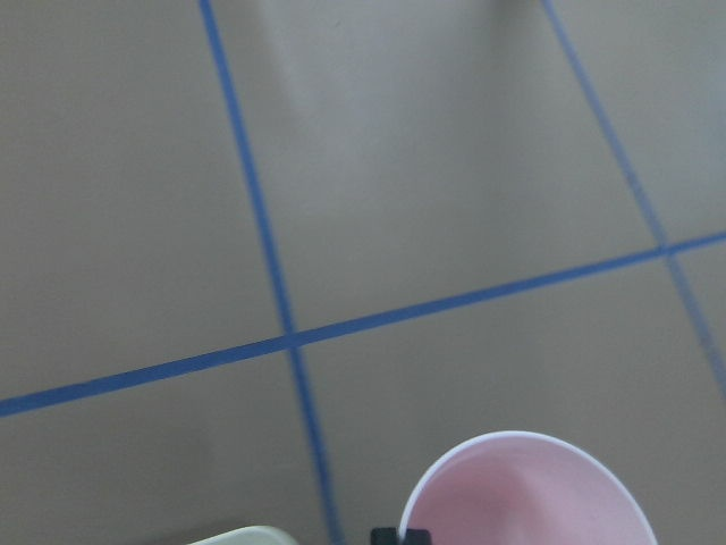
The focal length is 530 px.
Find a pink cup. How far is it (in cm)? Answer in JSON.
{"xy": [530, 505], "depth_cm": 20.9}
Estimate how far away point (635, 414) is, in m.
0.423
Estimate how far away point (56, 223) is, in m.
0.345
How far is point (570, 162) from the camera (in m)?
0.505
